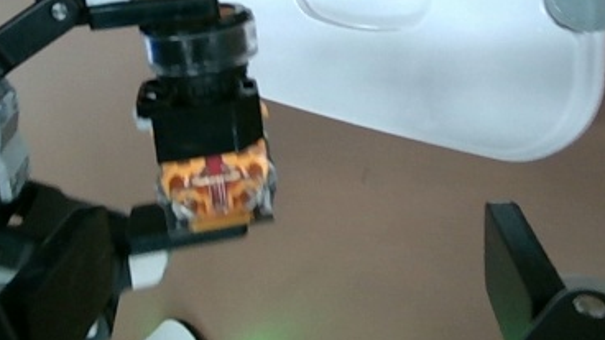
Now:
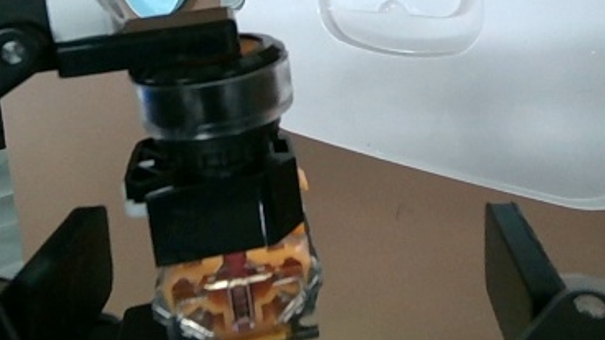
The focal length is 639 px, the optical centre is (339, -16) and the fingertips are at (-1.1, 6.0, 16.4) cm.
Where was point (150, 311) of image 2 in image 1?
[152, 205]
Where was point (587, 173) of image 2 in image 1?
[507, 129]
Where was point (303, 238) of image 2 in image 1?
[263, 150]
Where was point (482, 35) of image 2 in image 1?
[430, 13]
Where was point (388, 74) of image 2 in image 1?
[351, 47]
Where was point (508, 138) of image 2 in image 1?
[446, 101]
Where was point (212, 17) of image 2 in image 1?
out of view
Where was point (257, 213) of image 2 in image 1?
[230, 128]
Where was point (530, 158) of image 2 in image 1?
[462, 117]
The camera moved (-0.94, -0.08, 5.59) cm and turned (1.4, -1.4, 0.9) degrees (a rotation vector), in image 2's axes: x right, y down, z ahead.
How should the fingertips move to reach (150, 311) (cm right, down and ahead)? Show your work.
In image 1: (152, 205)
Lens distortion: small
With the camera's turn undone = (152, 205) rotated by (-1.4, 1.4, -0.9) degrees = (171, 224)
Shift in y = 224 − 311 = -87 px
Pixels from centre = 224 − (-16) = 240 px
Depth = (focal length × move down − pixels from centre × move ahead) / shift = (639 × (-0.08) − 240 × 5.59) / (-87) = (-51.12 − 1341.6) / (-87) = -1392.72 / (-87) = 16.0 cm
Right of the camera = (x − centre x) × depth / focal length = (150 − 339) × 16.0 / 639 = -4.7 cm
Down from the camera = (y − centre y) × depth / focal length = (311 − (-16)) × 16.0 / 639 = 8.2 cm
Offset = (right, down, depth) − fingertips = (-4.7, 8.2, 16.0) − (-1.1, 6.0, 16.4) = (-3.6, 2.2, -0.4) cm
Between the fingers? no
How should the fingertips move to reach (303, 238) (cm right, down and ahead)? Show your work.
In image 1: (263, 150)
Lens distortion: small
With the camera's turn undone = (263, 150) rotated by (-1.4, 1.4, -0.9) degrees = (281, 167)
Shift in y = 167 − 238 = -71 px
Pixels from centre = 167 − (-16) = 183 px
Depth = (focal length × move down − pixels from centre × move ahead) / shift = (639 × (-0.08) − 183 × 5.59) / (-71) = (-51.12 − 1022.97) / (-71) = -1074.09 / (-71) = 15.1 cm
Right of the camera = (x − centre x) × depth / focal length = (303 − 339) × 15.1 / 639 = -0.9 cm
Down from the camera = (y − centre y) × depth / focal length = (238 − (-16)) × 15.1 / 639 = 6.0 cm
Offset = (right, down, depth) − fingertips = (-0.9, 6.0, 15.1) − (-1.1, 6.0, 16.4) = (0.2, 0.0, -1.3) cm
Between the fingers? yes
